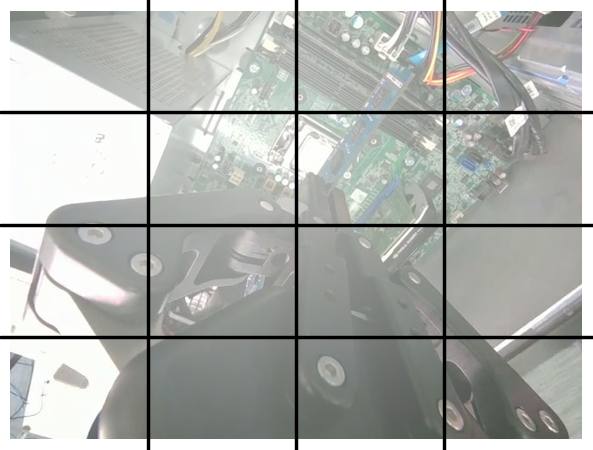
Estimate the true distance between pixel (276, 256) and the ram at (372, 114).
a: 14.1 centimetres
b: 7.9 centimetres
b
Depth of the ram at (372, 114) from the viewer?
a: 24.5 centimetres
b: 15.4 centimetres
b
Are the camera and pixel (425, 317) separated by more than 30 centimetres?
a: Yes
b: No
b
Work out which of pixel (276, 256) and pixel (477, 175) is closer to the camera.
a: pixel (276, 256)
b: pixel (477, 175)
a
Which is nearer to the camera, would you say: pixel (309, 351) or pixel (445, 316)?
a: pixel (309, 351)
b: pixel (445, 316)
a
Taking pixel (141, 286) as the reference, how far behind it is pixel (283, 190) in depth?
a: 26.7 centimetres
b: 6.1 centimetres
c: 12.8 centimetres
a
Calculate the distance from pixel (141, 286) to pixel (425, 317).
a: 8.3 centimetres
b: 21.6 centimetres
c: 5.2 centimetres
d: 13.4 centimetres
a
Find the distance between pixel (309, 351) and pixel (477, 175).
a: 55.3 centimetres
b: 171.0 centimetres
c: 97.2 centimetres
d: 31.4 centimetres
d
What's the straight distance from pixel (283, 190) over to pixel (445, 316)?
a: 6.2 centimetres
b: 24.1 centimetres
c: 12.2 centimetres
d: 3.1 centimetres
b
